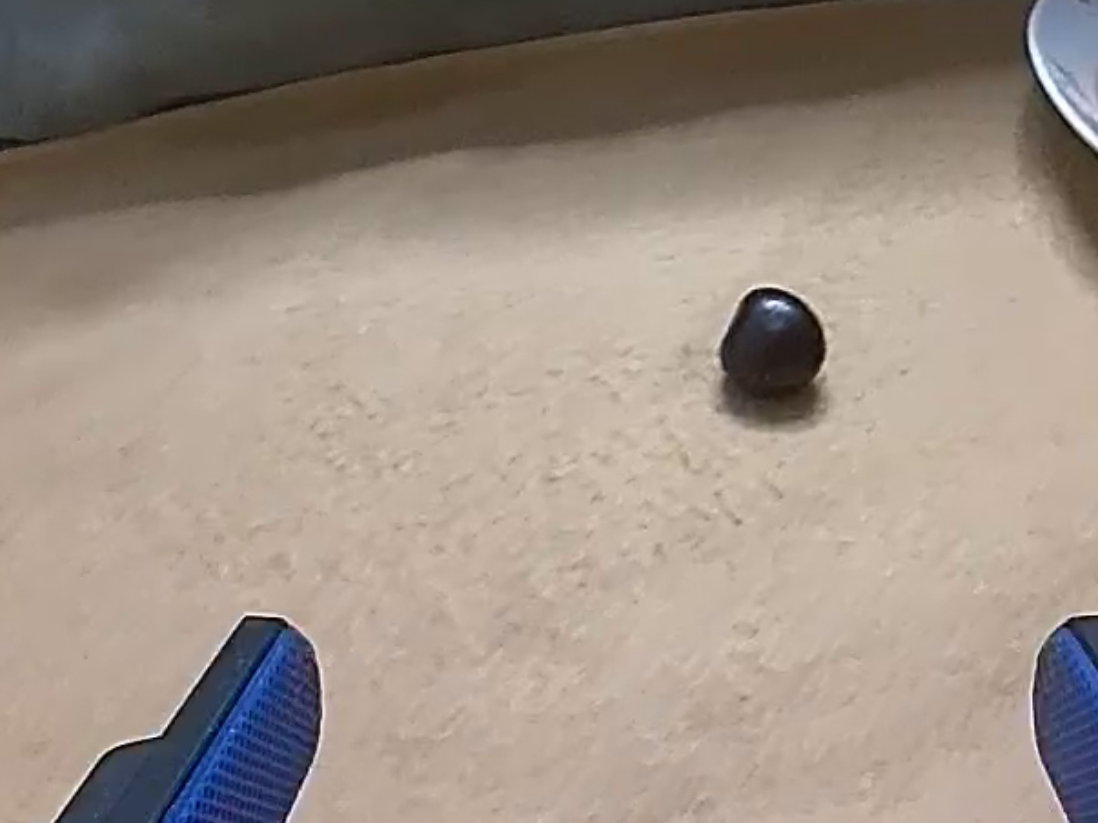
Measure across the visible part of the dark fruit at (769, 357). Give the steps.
True size ≈ 2.4 cm
Endpoints: (752, 395), (799, 296)
Apparent size = √((799 - 752)² + (395 - 296)²) = 110 px
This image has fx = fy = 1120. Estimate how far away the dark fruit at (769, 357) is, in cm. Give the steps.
Distance = focal length × true size / apparent size = 1120 × 2.4 / 110 = 24.4 cm
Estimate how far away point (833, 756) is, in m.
0.185
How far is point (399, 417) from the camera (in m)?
0.244
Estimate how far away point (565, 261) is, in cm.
28.3
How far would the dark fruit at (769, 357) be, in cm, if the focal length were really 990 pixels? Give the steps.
Distance = focal length × true size / apparent size = 990 × 2.4 / 110 = 21.6 cm
